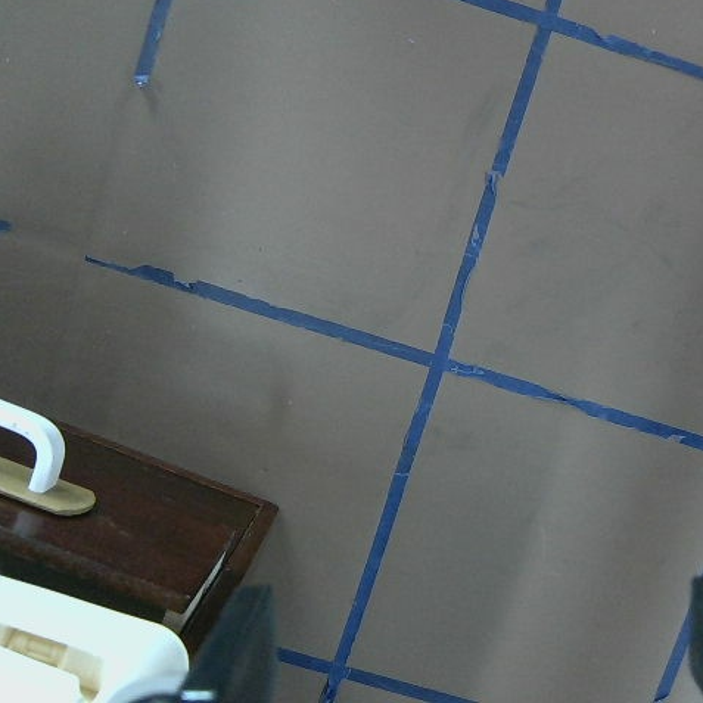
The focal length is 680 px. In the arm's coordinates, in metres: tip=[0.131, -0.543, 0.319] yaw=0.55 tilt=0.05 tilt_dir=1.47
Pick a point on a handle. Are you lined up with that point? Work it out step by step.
Handle: at (15, 419)
Spot straight below the gripper: (432, 406)
Offset right in the image ≈ -0.194 m
Offset up in the image ≈ 0.022 m
Image right, in the arm's axes = (cos(yaw), sin(yaw)) = (cos(0.55), sin(0.55)) = (0.853, 0.523)
Image up, in the arm's axes = (-sin(yaw), cos(yaw)) = (-0.523, 0.853)
Move = offset right * image right + offset up * image up = -0.194 * (0.853, 0.523) + 0.022 * (-0.523, 0.853) = (-0.177, -0.083) m
New position = tip + move = (0.131, -0.543) + (-0.177, -0.083) = (-0.046, -0.626) m
Distance to move = sqrt((-0.177)^2 + (-0.083)^2) = 0.195 m
Lined up (within 0.02 m)? 0.195 >= 0.02, so no
